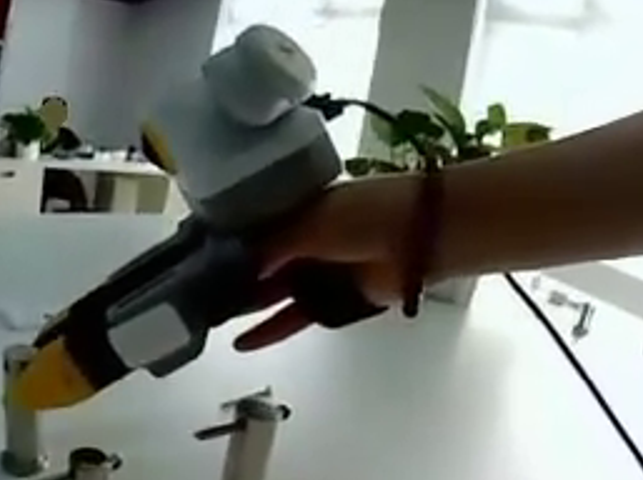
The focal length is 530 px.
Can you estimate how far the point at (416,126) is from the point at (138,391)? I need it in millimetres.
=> Roughly 696 millimetres.
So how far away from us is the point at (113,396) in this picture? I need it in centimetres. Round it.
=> It's 32 centimetres away.
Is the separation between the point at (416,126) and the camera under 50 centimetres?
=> no
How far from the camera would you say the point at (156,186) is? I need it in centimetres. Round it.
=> Looks like 335 centimetres.
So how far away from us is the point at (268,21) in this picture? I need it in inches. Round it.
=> About 156 inches.
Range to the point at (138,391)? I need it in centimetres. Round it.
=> 33 centimetres from the camera.
